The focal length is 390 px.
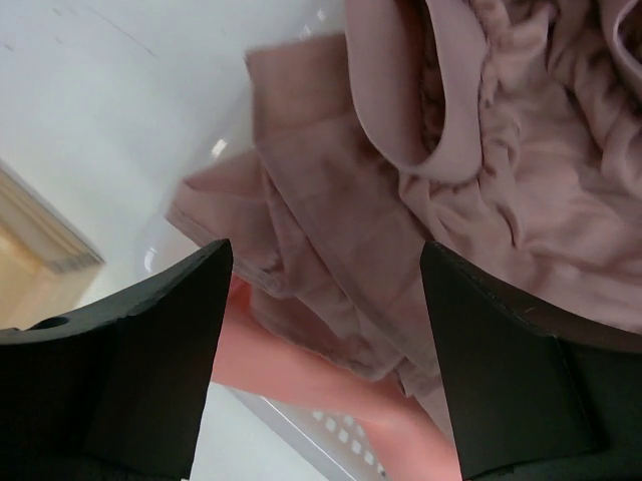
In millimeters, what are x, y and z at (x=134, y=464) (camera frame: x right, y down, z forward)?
(-41, 49, 85)

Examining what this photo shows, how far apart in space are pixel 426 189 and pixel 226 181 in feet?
0.353

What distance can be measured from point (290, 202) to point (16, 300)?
343mm

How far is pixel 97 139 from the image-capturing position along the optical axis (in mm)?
365

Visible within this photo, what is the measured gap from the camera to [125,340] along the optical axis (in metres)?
0.079

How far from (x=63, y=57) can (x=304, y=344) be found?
1.159 feet

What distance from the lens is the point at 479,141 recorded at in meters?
0.149

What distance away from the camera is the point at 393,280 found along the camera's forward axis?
0.184m

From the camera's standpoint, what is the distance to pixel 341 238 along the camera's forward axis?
0.615 feet

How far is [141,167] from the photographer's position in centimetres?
35.9

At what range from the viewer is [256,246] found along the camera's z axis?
19.9 cm

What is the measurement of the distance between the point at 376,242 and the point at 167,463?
12.0cm

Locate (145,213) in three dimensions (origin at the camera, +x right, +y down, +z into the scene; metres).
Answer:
(-0.161, -0.019, 0.360)

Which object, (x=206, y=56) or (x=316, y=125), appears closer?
(x=316, y=125)

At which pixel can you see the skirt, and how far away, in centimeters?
[482,200], 15.5 centimeters

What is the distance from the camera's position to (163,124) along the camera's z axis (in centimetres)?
35.5

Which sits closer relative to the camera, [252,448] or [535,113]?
[535,113]

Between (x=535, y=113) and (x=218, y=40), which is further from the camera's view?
(x=218, y=40)
